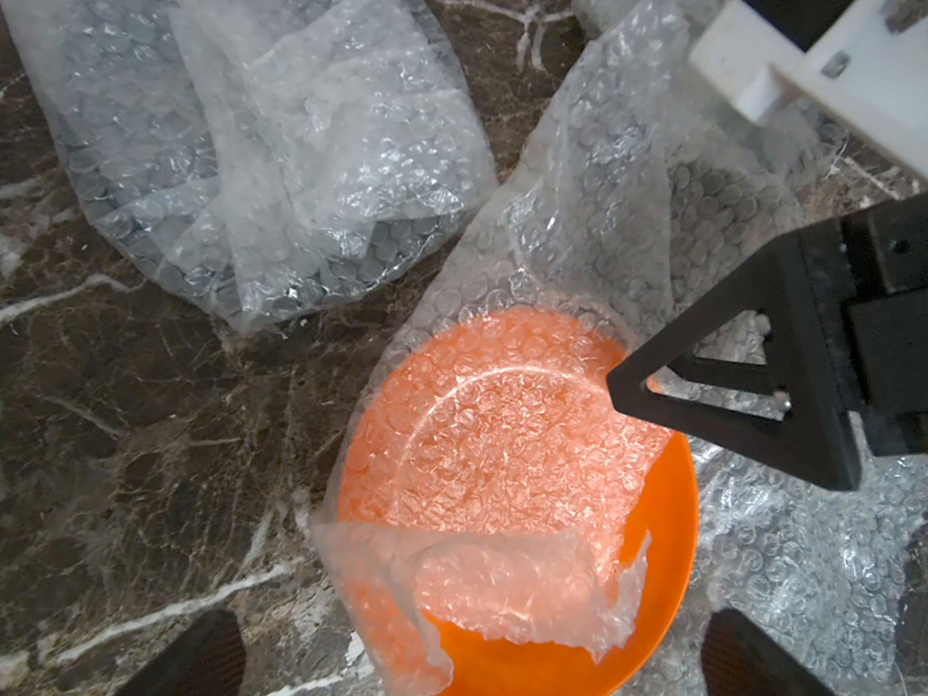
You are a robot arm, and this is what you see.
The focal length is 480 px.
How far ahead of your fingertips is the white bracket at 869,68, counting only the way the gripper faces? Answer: Approx. 0.087 m.
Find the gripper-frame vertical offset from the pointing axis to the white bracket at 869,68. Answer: 0.096 m up.
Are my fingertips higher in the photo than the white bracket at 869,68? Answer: No.
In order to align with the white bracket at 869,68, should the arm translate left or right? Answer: Right.
